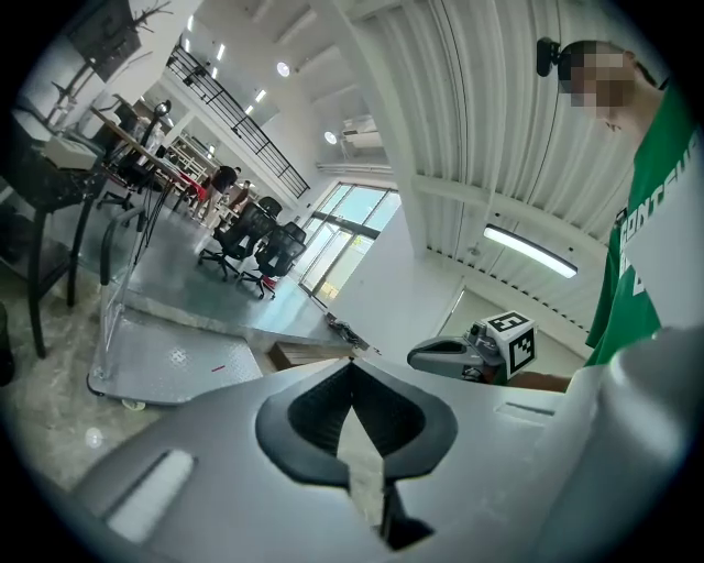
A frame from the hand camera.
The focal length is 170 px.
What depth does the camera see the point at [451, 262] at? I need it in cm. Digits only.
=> 317.4
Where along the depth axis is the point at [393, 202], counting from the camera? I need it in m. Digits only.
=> 4.934
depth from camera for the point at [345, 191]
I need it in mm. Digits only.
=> 6239
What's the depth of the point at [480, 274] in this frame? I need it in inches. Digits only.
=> 111.2
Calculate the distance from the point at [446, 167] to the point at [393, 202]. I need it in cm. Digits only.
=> 359.8
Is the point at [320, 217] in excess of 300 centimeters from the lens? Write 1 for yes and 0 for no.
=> 1
